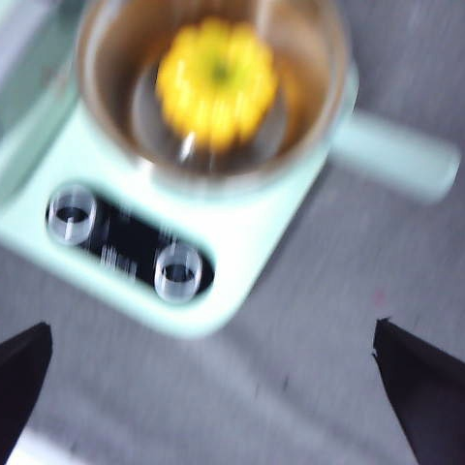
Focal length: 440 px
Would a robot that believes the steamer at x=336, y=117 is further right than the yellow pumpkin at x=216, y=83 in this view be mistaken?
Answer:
no
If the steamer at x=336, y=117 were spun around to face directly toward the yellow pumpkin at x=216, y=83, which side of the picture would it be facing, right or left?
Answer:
left
